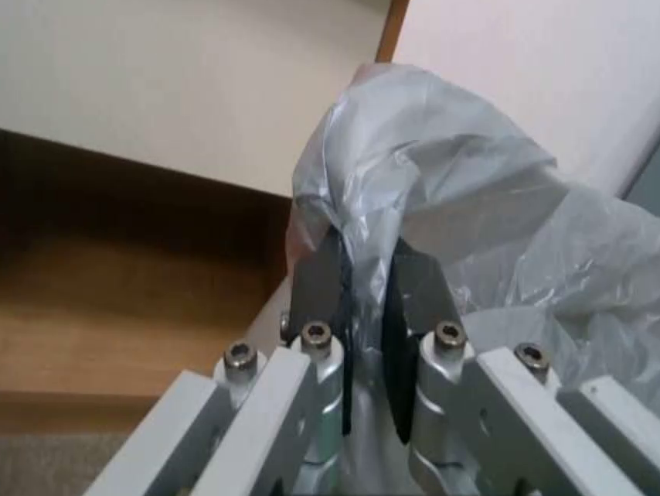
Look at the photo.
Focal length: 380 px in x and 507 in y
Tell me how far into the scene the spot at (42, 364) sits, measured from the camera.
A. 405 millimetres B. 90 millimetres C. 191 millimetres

A

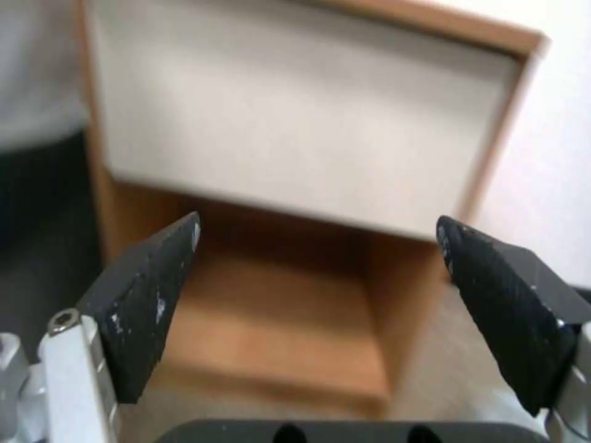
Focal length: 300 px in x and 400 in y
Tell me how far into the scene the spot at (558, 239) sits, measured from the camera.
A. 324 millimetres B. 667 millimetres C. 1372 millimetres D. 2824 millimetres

B

